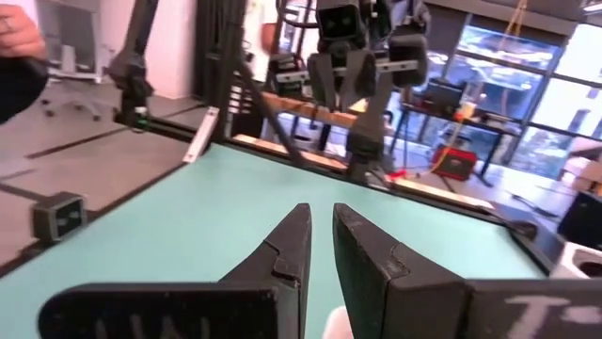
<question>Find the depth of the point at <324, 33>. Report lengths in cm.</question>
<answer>36 centimetres.</answer>
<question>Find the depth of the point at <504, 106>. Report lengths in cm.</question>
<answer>409 centimetres.</answer>
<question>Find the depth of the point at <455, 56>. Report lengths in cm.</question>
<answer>409 centimetres.</answer>
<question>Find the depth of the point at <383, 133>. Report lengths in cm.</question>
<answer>68 centimetres.</answer>
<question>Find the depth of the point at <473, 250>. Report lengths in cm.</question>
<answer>58 centimetres.</answer>
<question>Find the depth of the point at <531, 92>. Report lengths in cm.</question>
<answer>402 centimetres.</answer>
